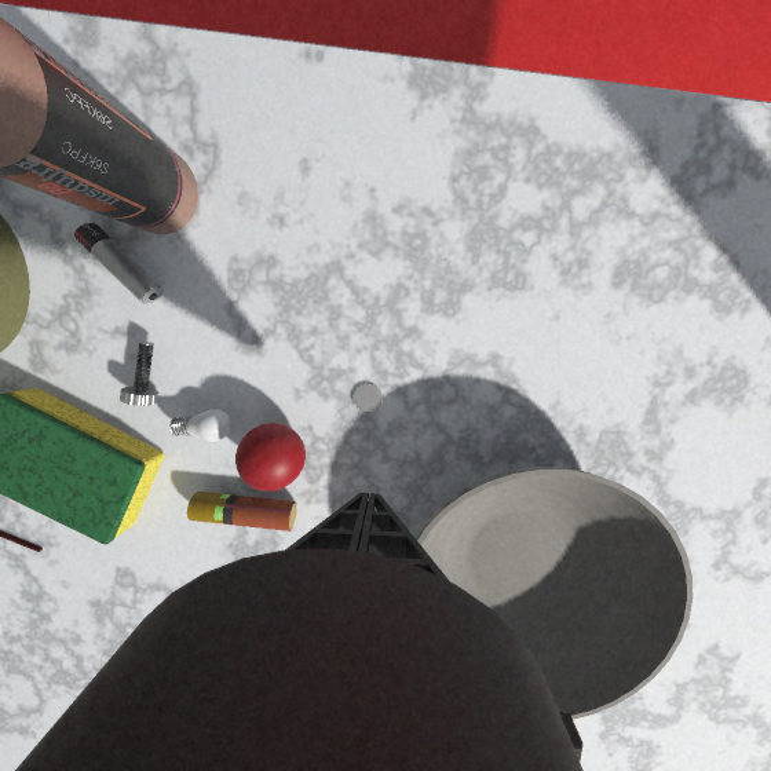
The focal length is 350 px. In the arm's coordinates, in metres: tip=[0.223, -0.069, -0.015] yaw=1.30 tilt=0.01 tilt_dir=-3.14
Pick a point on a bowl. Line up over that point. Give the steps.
Bowl: at (570, 577)
Spot straight below the gripper: (378, 446)
Error right in the image ≈ 0.131 m
Error up in the image ≈ -0.085 m
Image right, in the arm's axes = (cos(yaw), sin(yaw)) = (cos(1.30), sin(1.30)) = (0.267, 0.964)
Image up, in the arm's axes = (-sin(yaw), cos(yaw)) = (-0.964, 0.267)
Move = error right × image right + error up × image up = 0.131 × (0.267, 0.964) + (-0.085) × (-0.964, 0.267) = (0.117, 0.104) m
Goal = tip + move = (0.223, -0.069) + (0.117, 0.104) = (0.340, 0.035) m
Length of the move = √(0.117² + 0.104²) = 0.157 m
Already lined up (within 0.02 m)? 0.157 ≥ 0.02, so no
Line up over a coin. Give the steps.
Coin: at (368, 397)
Spot straight below the gripper: (378, 446)
Error right in the image ≈ -0.007 m
Error up in the image ≈ 0.032 m
Image right, in the arm's axes = (cos(yaw), sin(yaw)) = (cos(1.30), sin(1.30)) = (0.267, 0.964)
Image up, in the arm's axes = (-sin(yaw), cos(yaw)) = (-0.964, 0.267)
Move = error right × image right + error up × image up = -0.007 × (0.267, 0.964) + 0.032 × (-0.964, 0.267) = (-0.033, 0.002) m
Goal = tip + move = (0.223, -0.069) + (-0.033, 0.002) = (0.190, -0.067) m
Length of the move = √((-0.033)² + 0.002²) = 0.033 m
Already lined up (within 0.02 m)? 0.033 ≥ 0.02, so no
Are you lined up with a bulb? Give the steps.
Bulb: at (203, 426)
Spot straight below the gripper: (378, 446)
Error right in the image ≈ -0.103 m
Error up in the image ≈ 0.016 m
Image right, in the arm's axes = (cos(yaw), sin(yaw)) = (cos(1.30), sin(1.30)) = (0.267, 0.964)
Image up, in the arm's axes = (-sin(yaw), cos(yaw)) = (-0.964, 0.267)
Move = error right × image right + error up × image up = -0.103 × (0.267, 0.964) + 0.016 × (-0.964, 0.267) = (-0.043, -0.095) m
Goal = tip + move = (0.223, -0.069) + (-0.043, -0.095) = (0.180, -0.164) m
Length of the move = √((-0.043)² + (-0.095)²) = 0.104 m
Lined up (within 0.02 m)? 0.104 ≥ 0.02, so no
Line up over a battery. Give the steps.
Battery: at (243, 511)
Spot straight below the gripper: (378, 446)
Error right in the image ≈ -0.083 m
Error up in the image ≈ -0.040 m
Image right, in the arm's axes = (cos(yaw), sin(yaw)) = (cos(1.30), sin(1.30)) = (0.267, 0.964)
Image up, in the arm's axes = (-sin(yaw), cos(yaw)) = (-0.964, 0.267)
Move = error right × image right + error up × image up = -0.083 × (0.267, 0.964) + (-0.040) × (-0.964, 0.267) = (0.016, -0.091) m
Goal = tip + move = (0.223, -0.069) + (0.016, -0.091) = (0.239, -0.160) m
Length of the move = √(0.016² + (-0.091)²) = 0.092 m
Already lined up (within 0.02 m)? 0.092 ≥ 0.02, so no
